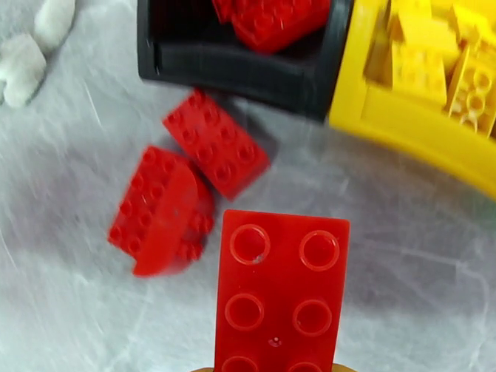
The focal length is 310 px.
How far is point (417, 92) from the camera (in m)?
0.132
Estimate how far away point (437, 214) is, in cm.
16.5
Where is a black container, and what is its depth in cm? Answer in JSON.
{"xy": [185, 46], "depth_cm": 14.9}
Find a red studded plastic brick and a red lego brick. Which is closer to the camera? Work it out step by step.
Red studded plastic brick: at (162, 223), depth ≈ 15.2 cm
Red lego brick: at (283, 262), depth ≈ 7.2 cm
Comparison: 7.2 < 15.2
Closer: red lego brick
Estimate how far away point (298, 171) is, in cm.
17.8
